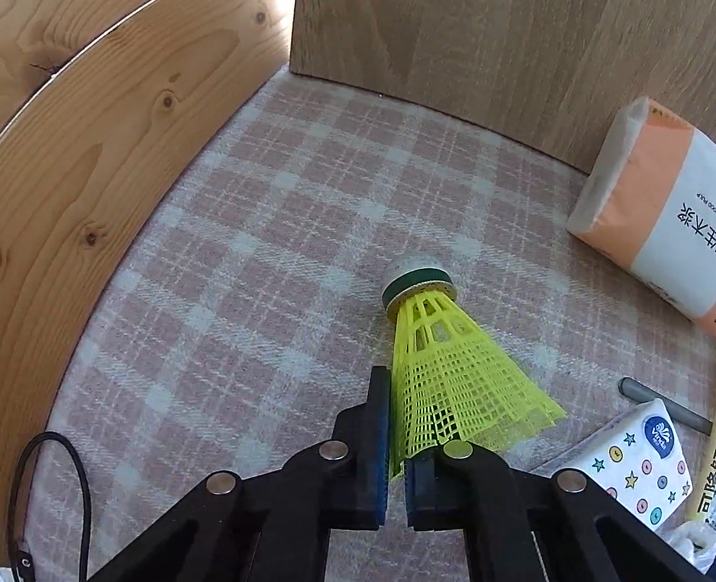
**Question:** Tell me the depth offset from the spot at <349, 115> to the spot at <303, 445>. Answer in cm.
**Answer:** Around -7.0 centimetres

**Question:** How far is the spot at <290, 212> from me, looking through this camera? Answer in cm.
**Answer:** Around 16.9 centimetres

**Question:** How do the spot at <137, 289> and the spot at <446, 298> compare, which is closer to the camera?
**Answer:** The spot at <446, 298>

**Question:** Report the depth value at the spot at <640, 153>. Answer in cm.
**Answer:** Around 11.8 centimetres

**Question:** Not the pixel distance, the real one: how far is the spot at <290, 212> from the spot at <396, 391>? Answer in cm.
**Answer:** Around 10.2 centimetres

